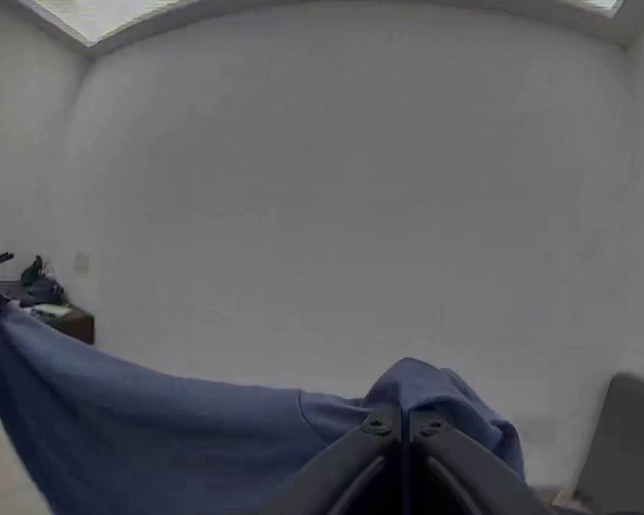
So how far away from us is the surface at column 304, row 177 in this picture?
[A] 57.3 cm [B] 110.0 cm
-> B
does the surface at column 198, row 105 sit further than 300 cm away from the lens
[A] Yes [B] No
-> B
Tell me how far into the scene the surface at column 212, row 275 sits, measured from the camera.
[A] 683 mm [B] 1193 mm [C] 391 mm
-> B
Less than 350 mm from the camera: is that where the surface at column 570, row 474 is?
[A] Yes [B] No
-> B
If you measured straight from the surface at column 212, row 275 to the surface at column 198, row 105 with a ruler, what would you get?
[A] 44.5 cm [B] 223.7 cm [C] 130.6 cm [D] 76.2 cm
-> D
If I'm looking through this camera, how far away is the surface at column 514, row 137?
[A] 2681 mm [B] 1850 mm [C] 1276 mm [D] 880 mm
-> D
